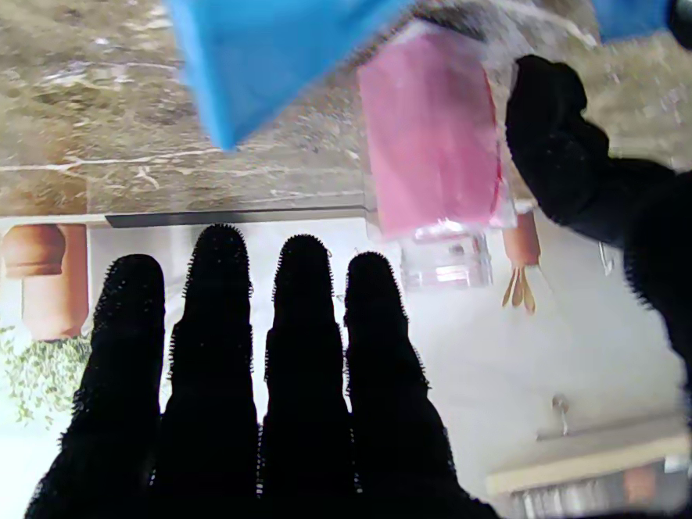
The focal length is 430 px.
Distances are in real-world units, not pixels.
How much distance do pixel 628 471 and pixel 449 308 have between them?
423 millimetres

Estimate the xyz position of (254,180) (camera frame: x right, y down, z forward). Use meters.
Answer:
(-0.096, -0.082, 0.438)

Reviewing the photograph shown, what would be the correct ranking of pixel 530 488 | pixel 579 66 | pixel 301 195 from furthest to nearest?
pixel 530 488 > pixel 301 195 > pixel 579 66

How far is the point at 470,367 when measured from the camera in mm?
740

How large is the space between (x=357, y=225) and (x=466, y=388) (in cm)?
32.4

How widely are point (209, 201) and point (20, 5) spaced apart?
32.6 centimetres

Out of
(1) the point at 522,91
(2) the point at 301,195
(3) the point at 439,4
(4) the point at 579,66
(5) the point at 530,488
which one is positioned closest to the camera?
(1) the point at 522,91

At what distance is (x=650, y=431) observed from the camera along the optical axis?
82.0 cm

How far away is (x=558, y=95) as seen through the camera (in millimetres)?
164

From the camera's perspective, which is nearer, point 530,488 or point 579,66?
point 579,66

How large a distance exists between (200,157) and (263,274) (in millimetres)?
314

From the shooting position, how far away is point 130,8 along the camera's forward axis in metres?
0.178

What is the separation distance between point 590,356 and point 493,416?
23.6 centimetres

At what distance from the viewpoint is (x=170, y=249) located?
0.605 m

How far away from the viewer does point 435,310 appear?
742mm

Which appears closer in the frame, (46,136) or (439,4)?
(439,4)

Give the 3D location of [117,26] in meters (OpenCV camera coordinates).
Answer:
(-0.106, -0.109, 0.188)

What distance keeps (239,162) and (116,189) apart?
0.462ft

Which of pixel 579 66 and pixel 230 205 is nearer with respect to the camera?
pixel 579 66

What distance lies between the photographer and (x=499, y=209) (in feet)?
0.758

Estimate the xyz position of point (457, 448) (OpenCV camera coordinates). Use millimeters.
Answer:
(176, 301, 703)

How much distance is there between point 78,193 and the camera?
414 millimetres

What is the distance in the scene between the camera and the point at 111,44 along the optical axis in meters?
0.199
